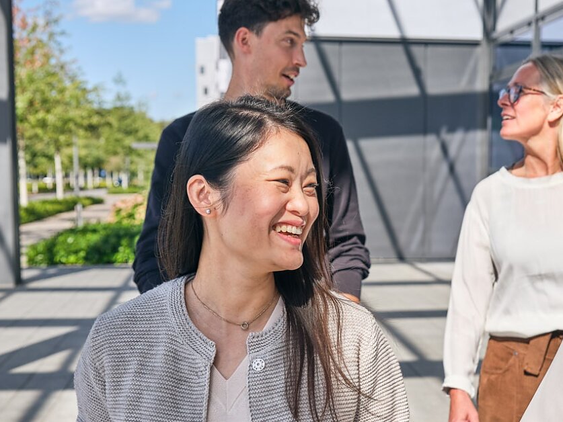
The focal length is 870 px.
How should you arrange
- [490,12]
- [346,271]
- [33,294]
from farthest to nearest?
[490,12], [33,294], [346,271]

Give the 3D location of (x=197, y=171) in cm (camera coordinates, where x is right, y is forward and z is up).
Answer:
(-15, 163, 7)

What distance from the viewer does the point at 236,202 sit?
1578 millimetres

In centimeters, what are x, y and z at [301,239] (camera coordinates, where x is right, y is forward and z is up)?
(4, 160, -5)

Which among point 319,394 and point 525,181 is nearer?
point 319,394

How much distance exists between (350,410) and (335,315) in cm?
18

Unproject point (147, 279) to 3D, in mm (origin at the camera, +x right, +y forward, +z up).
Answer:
(-324, 2178, -169)

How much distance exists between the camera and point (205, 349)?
5.12 ft

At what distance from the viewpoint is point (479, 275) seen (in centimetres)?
252

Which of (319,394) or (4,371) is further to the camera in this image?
(4,371)

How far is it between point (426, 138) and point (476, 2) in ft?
6.59

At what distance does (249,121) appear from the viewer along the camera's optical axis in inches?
63.2

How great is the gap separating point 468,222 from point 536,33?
809 centimetres

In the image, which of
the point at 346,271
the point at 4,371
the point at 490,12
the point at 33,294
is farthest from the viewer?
the point at 490,12

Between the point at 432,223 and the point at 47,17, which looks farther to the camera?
the point at 47,17

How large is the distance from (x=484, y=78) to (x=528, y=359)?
1008 cm

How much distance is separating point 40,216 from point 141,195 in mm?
9615

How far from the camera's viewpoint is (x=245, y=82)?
8.11 ft

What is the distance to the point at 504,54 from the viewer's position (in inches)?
444

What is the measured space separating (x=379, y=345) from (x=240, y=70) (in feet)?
3.57

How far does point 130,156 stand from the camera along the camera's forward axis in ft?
195

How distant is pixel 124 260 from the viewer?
42.9 ft

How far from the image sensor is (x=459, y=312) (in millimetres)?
2509
